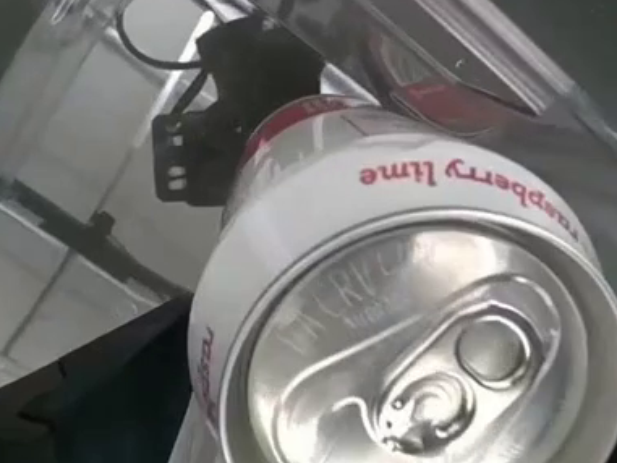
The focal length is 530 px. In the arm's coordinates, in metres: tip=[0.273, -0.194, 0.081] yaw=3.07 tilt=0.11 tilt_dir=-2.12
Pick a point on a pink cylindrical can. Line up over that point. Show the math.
Pink cylindrical can: at (400, 329)
Going straight down, the gripper lands at: (371, 310)
Error right in the image ≈ 0.001 m
Error up in the image ≈ 0.007 m (as if seen from straight overhead; perspective puts the point's pixel below the landing spot)
Image right, in the arm's axes = (cos(yaw), sin(yaw)) = (cos(3.07), sin(3.07)) = (-0.997, 0.072)
Image up, in the arm's axes = (-sin(yaw), cos(yaw)) = (-0.072, -0.997)
Move = error right × image right + error up × image up = 0.001 × (-0.997, 0.072) + 0.007 × (-0.072, -0.997) = (-0.002, -0.007) m
Target = tip + move = (0.273, -0.194) + (-0.002, -0.007) = (0.271, -0.201) m
Length of the move = √((-0.002)² + (-0.007)²) = 0.007 m
Lined up to begin with (within 0.02 m)? 0.007 < 0.02, so yes
